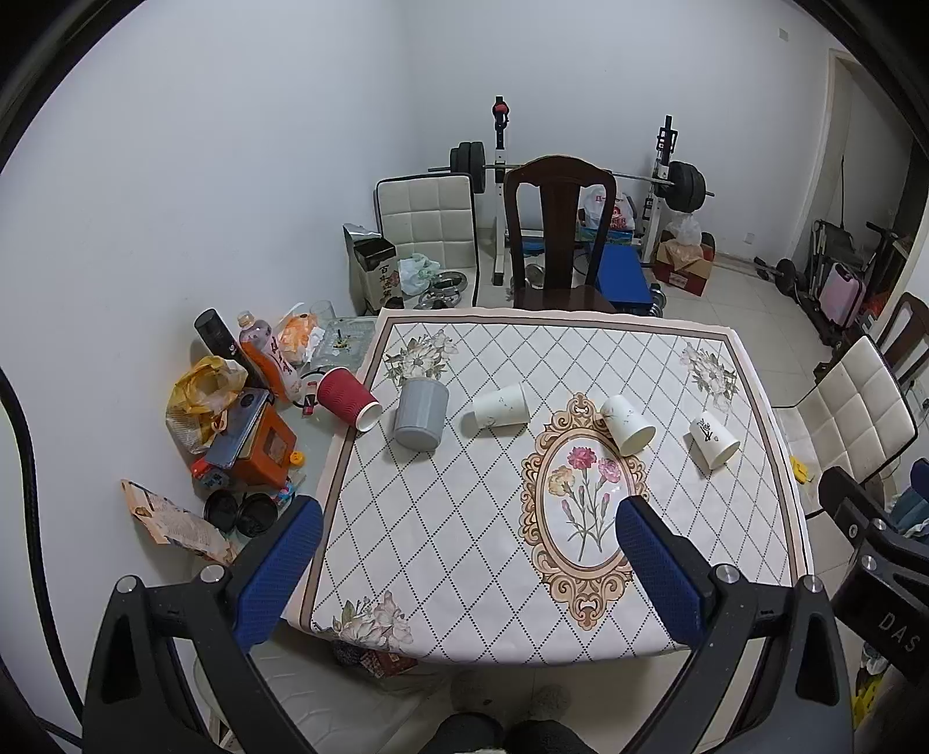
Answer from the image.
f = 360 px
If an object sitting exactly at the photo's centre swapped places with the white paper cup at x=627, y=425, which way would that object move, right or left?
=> right
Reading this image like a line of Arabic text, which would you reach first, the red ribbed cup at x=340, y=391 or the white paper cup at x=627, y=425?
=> the white paper cup
